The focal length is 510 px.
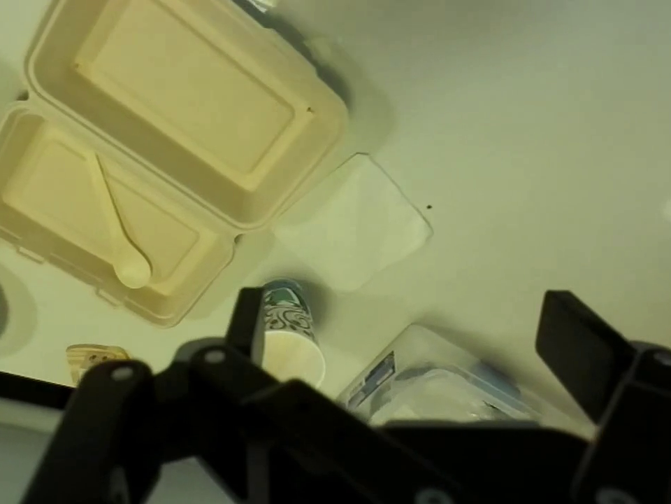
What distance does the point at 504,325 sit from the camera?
60.2cm

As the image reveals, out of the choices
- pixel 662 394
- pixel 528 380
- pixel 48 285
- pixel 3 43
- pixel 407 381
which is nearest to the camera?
pixel 662 394

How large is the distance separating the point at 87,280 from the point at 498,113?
1.396 ft

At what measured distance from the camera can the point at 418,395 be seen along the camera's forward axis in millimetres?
616

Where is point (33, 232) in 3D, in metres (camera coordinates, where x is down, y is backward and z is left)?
(-0.019, -0.486, 0.297)

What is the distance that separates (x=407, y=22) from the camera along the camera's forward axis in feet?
1.435

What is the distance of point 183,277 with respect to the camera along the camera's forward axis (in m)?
0.531

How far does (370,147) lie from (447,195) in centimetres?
9.5

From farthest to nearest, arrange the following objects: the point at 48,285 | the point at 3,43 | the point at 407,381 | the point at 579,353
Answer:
the point at 407,381, the point at 48,285, the point at 3,43, the point at 579,353

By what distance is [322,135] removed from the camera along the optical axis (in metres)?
0.454

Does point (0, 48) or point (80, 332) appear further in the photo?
point (80, 332)

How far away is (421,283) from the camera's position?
56.7 centimetres

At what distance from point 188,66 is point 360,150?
172 mm

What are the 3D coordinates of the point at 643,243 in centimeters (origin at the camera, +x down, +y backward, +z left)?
(-0.9, -56.1, -32.2)

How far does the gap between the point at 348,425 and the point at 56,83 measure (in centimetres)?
43.5

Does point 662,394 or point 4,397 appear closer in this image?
point 662,394

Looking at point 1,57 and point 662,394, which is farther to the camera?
point 1,57

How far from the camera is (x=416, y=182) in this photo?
1.671ft

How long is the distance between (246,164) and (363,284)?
18.3 centimetres

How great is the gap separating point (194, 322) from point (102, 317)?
0.101m

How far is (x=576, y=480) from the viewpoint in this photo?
0.075m

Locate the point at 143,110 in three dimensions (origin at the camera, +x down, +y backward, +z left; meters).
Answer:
(-0.126, -0.450, 0.172)

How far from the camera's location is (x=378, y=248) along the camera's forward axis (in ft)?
1.775
